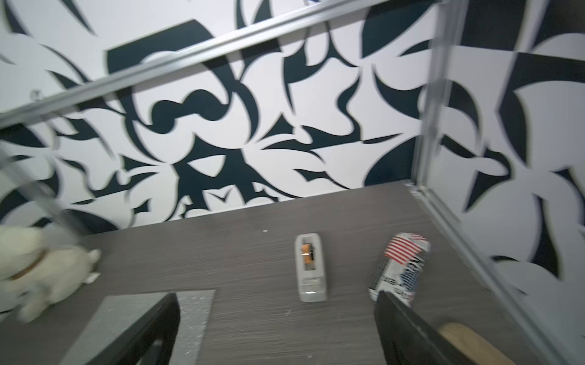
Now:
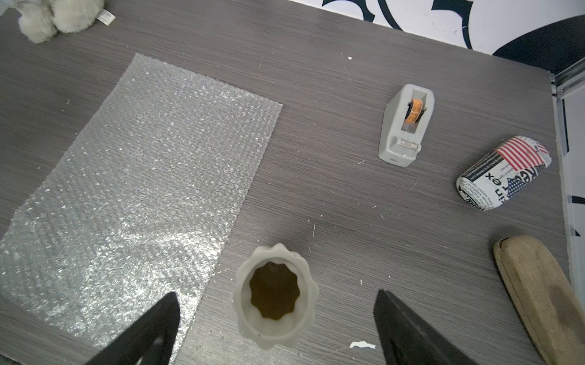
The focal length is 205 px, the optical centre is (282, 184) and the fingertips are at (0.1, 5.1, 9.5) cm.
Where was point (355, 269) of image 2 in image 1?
out of view
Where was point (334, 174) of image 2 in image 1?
[266, 336]
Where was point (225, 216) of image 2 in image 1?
out of view
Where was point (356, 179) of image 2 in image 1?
[286, 333]
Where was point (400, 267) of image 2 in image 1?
out of view
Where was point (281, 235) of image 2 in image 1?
out of view
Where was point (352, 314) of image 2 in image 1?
out of view
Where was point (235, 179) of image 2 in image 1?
out of view
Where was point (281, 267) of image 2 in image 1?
out of view
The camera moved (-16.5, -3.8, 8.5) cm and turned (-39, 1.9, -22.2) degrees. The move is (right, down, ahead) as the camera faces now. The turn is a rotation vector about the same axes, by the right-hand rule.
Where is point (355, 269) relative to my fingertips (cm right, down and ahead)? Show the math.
Match in image 1: out of view, so can't triangulate
Depth ~ 29.1 cm
Right of the camera ~ 10.4 cm
Down from the camera ~ 11.4 cm
Offset = (right, down, depth) - fingertips = (10.4, 11.4, 29.1) - (0.1, 5.1, 9.5) = (10.3, 6.3, 19.6) cm
Between the fingers? no
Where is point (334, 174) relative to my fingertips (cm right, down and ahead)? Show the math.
Match in image 1: (266, 336)
Lens distortion: small
Corrected for the turn = (266, 336) rotated by (39, -1.9, 22.2) degrees = (241, 164)
Parallax in x = 241 - 334 = -93 px
Pixels from centre = 241 - 282 = -41 px
Depth = (focal length * move right - pixels from centre * move ahead) / parallax = (205 * (-16.5) - (-41) * 8.5) / (-93) = (-3382.5 - (-348.5)) / (-93) = -3034 / (-93) = 32.6 cm
Right of the camera = (x - centre x) * depth / focal length = (334 - 282) * 32.6 / 205 = 8.3 cm
Down from the camera = (y - centre y) * depth / focal length = (174 - 184) * 32.6 / 205 = -1.6 cm
Offset = (right, down, depth) - fingertips = (8.3, -1.6, 32.6) - (0.1, 5.1, 9.5) = (8.2, -6.7, 23.1) cm
Between the fingers? no
